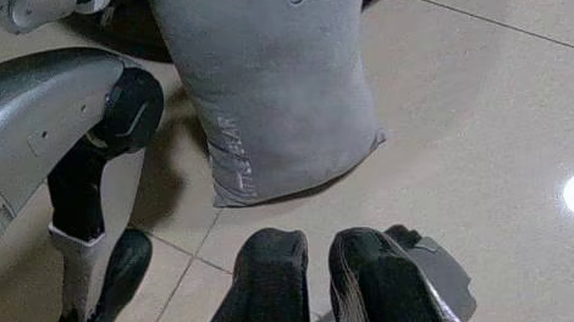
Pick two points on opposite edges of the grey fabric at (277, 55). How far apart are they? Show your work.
Physical size ≈ 22.7 cm
Endpoints: (174, 62), (360, 51)
Size in the image = sqrt((360 - 174)^2 + (62 - 51)^2) = 186 px
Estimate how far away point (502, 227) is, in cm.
69.2
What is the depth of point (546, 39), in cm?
80.4
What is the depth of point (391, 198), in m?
0.71
